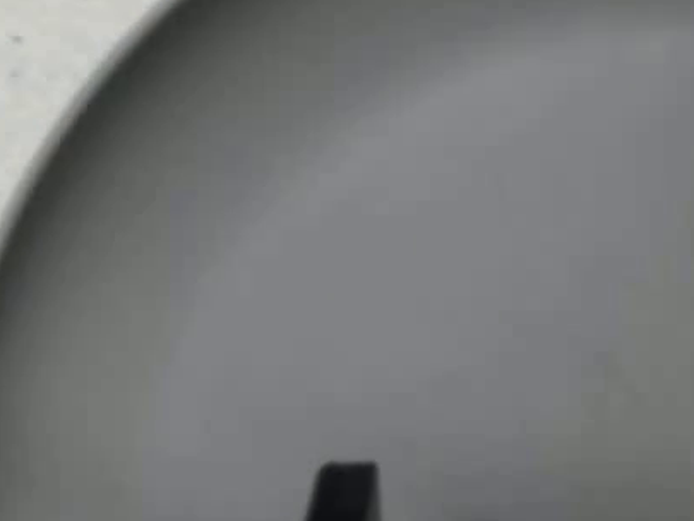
Depth to the spot at 276,17, please. (Unit: cm) Roughly is fine. Write numbers in words.
=> Twenty-one centimetres.
Tell me the distance from the viewpoint to the spot at 689,369. (Unit: cm) Roughly is fine. Write numbers in words.
=> Twenty-one centimetres.
Can you tell how far the spot at 449,105 is from the camera, in cm? Roughly is fine. Write numbers in words.
=> Twenty-one centimetres.
Depth estimate for the spot at 393,124, please. (Unit: cm) Roughly is fine. Write numbers in words.
=> Twenty-two centimetres.
What distance is the spot at 223,506 from the camera at, in cm? Roughly is fine. Write numbers in words.
=> Twenty-three centimetres.
Depth to the spot at 221,276, please. (Unit: cm) Roughly is fine. Write numbers in words.
=> Twenty-three centimetres.
How far does the camera sit from the spot at 525,249, in cm? Roughly is fine. Write numbers in words.
=> Twenty-one centimetres.
